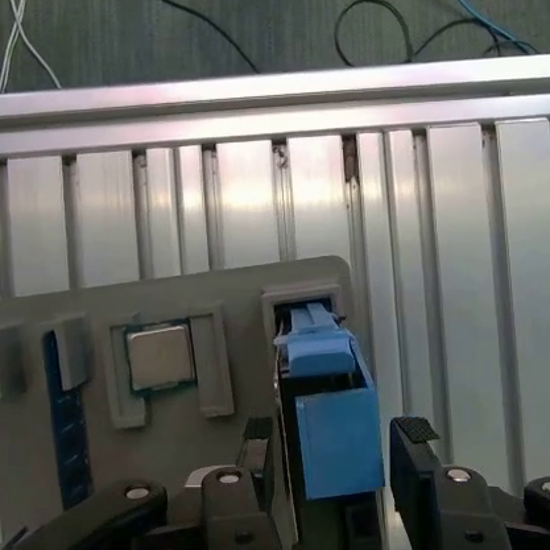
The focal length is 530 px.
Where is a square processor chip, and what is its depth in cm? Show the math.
Position in the image: (161, 356)
Opposite edges: (156, 324), (164, 388)
Apparent span = √((164 - 156)² + (388 - 324)²) = 64 px
Real span ≈ 3.4 cm
Distance from the camera = focal length × real span / apparent span = 530 × 3.4 / 64 = 28.2 cm
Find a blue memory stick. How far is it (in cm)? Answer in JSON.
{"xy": [67, 424], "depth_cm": 26.6}
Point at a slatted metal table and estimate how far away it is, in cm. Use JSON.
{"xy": [541, 314], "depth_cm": 29.6}
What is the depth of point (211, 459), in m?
0.28
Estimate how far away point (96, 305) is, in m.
0.28
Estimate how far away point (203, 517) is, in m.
0.10
